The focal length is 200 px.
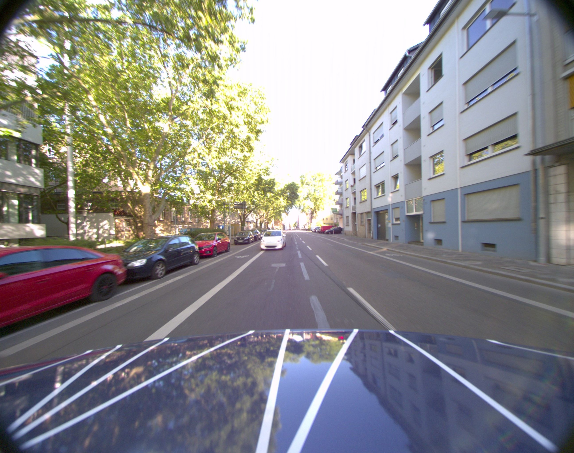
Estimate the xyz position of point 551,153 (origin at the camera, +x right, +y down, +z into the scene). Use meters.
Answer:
(7.83, -2.23, 6.00)

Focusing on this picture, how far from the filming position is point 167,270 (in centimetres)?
740

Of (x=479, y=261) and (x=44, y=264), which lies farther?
(x=479, y=261)

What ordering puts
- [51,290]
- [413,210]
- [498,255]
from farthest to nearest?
[413,210]
[498,255]
[51,290]

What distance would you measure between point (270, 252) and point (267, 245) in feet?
1.71

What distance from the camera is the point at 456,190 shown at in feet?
34.7

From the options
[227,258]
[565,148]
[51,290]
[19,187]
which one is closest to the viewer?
[51,290]

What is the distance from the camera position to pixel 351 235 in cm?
3009

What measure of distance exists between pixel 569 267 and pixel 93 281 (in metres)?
13.4

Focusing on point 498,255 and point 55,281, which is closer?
point 55,281

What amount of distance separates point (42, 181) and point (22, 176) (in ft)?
4.17

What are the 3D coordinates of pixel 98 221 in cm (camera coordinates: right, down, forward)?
(-2495, -100, 2649)

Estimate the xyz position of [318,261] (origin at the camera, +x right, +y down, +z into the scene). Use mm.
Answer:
(1465, 1598, 9753)

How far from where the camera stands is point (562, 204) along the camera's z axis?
21.3 ft

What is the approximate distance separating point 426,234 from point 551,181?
6697mm

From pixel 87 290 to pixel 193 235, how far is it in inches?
673

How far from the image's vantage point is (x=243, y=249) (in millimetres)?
17022

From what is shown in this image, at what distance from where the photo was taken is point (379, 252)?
13.2 metres

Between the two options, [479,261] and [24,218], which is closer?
[479,261]

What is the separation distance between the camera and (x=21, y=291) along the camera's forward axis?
335 cm

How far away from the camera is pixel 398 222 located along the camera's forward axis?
17.2 meters

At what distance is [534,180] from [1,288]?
45.9 feet

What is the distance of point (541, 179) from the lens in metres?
6.77
